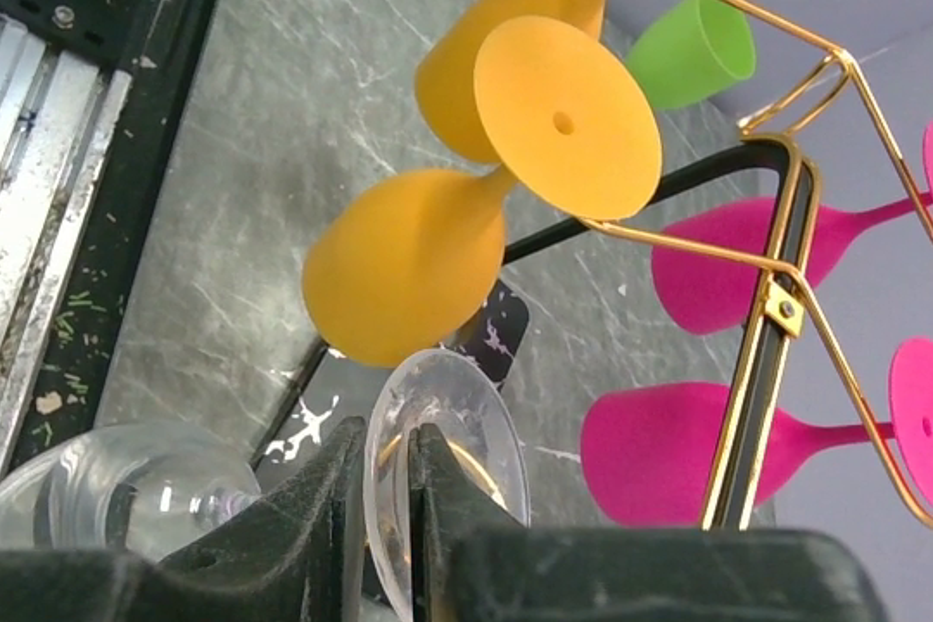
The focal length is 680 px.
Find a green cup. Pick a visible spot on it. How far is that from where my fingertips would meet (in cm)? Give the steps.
Where the fingertips would meet: pixel (403, 428), depth ≈ 14.9 cm
Green cup: pixel (698, 52), depth ≈ 53.5 cm
Forward = object depth − fingertip depth = 53.5 − 14.9 = 38.6 cm
Right of the fingertips ≈ 22.7 cm
Down from the fingertips ≈ -25.4 cm
Total distance = √(forward² + right² + down²) = √(38.6² + 22.7² + (-25.4)²) = 51.5 cm
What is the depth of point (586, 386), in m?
0.612
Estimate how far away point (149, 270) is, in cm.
40.7
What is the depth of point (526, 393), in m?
0.567
